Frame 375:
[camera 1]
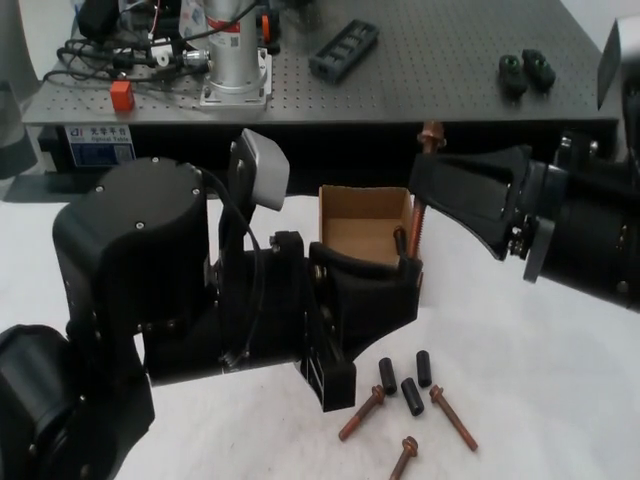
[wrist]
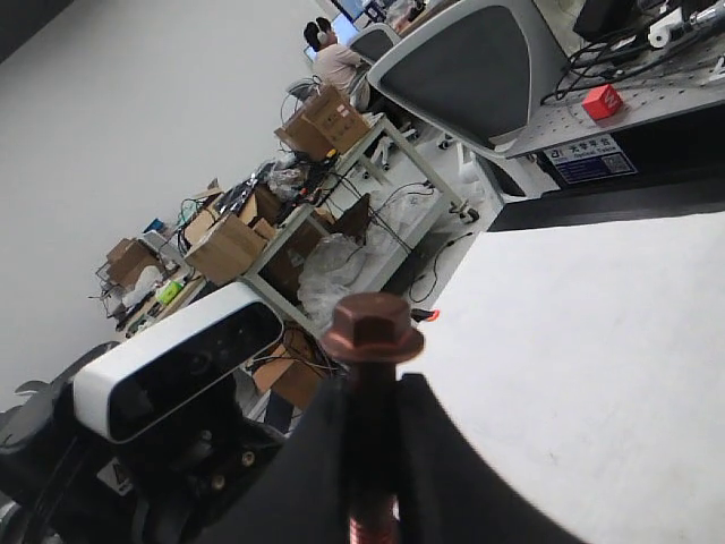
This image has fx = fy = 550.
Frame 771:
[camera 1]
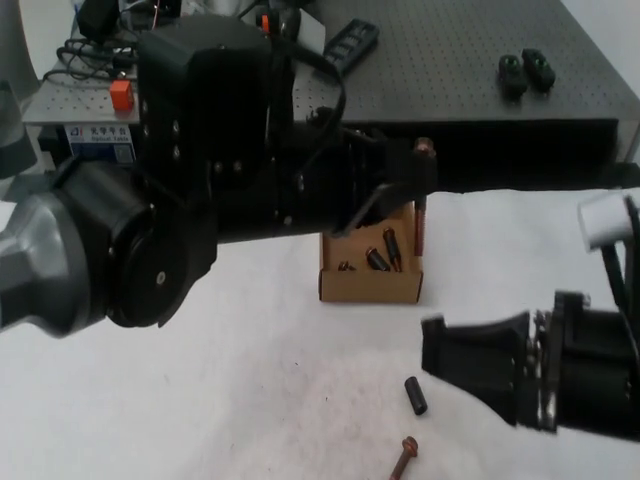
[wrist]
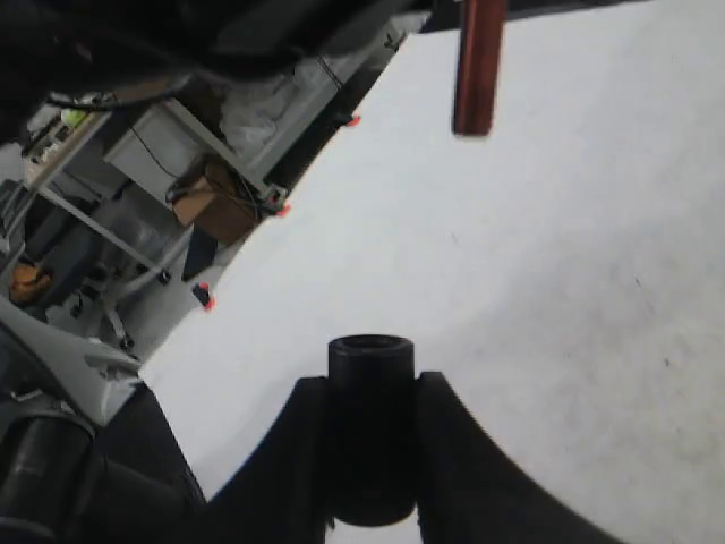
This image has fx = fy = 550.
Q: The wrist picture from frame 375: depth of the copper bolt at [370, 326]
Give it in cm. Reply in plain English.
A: Looking through the camera, the copper bolt at [370, 326] is about 10.0 centimetres away.
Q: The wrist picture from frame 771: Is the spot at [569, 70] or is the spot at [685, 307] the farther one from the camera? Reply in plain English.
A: Of the spot at [569, 70] and the spot at [685, 307], the one farther from the camera is the spot at [569, 70].
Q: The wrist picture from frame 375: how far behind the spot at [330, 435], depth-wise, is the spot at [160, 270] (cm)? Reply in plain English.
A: The distance from the camera to the spot at [160, 270] exceeds that to the spot at [330, 435] by 299.9 centimetres.
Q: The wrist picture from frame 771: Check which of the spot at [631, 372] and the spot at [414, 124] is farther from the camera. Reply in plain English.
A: As for the spot at [631, 372] and the spot at [414, 124], the farther away is the spot at [414, 124].
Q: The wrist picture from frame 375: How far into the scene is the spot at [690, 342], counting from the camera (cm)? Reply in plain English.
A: By my estimate, the spot at [690, 342] is 45.6 centimetres from the camera.
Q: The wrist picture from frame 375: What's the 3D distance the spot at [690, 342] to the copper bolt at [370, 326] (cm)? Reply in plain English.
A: A straight line from the spot at [690, 342] to the copper bolt at [370, 326] would be 44.6 centimetres long.
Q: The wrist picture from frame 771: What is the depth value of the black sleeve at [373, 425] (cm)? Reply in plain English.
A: The distance between the lens and the black sleeve at [373, 425] is 10.4 centimetres.
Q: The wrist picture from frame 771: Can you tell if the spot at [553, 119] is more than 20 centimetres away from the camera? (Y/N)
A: Y
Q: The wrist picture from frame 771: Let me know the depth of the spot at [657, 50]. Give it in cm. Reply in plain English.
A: The spot at [657, 50] lies at roughly 47.1 centimetres from the camera.
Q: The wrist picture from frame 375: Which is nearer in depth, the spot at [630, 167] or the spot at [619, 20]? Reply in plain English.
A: The spot at [630, 167] and the spot at [619, 20] differ in depth, and the closer of them is the spot at [630, 167].
